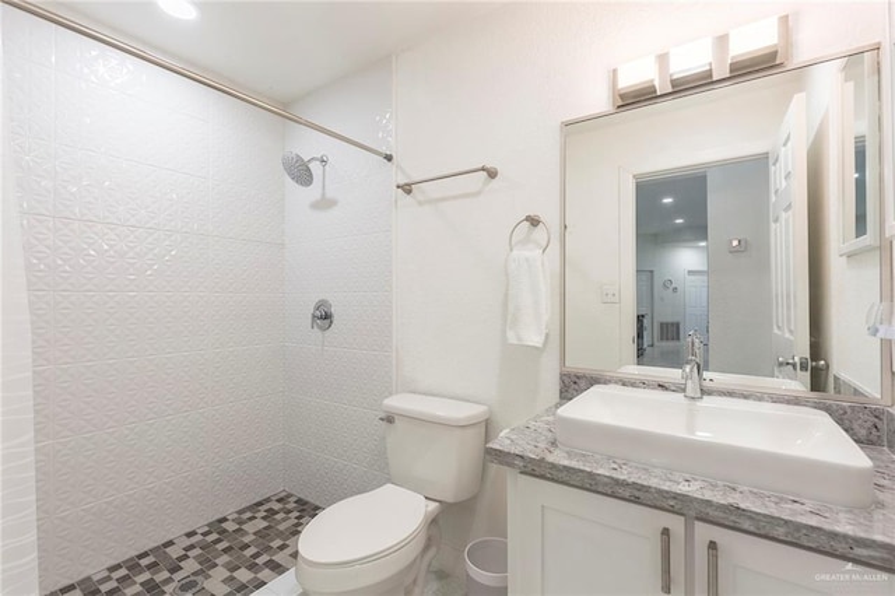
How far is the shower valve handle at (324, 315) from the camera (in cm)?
218.4
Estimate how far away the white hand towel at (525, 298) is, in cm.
144.4
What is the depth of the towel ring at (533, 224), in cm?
149.4
